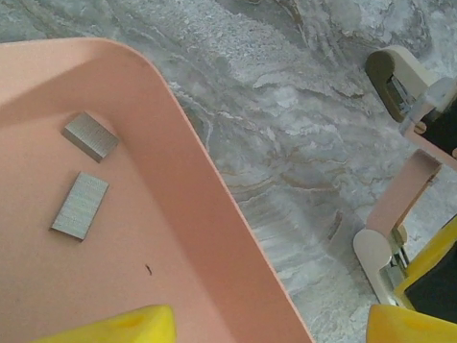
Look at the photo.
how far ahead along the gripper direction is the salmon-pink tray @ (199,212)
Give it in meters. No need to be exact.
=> about 0.07 meters
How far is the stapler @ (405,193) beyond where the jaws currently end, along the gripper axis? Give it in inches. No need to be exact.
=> about 5 inches
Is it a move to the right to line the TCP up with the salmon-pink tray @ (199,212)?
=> no
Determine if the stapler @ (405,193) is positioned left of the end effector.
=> no
